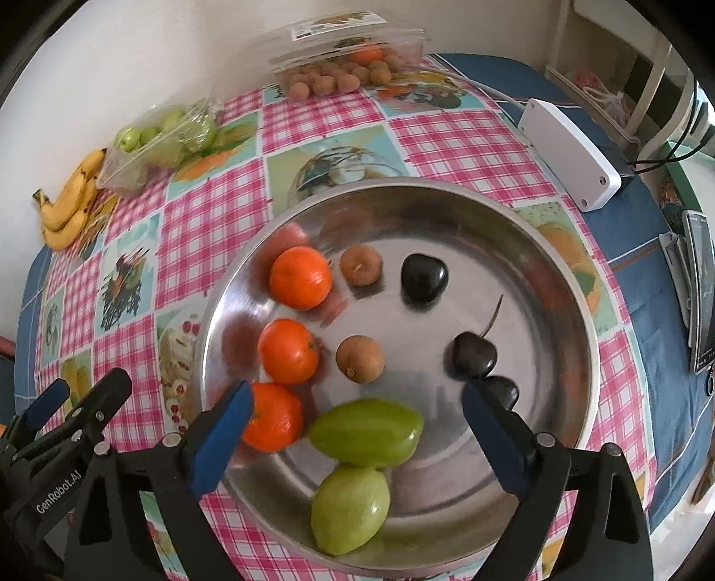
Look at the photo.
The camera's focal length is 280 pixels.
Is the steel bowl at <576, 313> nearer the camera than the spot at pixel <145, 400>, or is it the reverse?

The steel bowl at <576, 313>

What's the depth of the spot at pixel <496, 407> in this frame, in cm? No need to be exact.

8 centimeters

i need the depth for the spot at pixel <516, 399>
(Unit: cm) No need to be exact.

12 centimeters

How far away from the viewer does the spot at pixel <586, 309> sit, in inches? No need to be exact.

5 inches

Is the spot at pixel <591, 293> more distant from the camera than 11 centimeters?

Yes

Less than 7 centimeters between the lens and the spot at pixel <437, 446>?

No

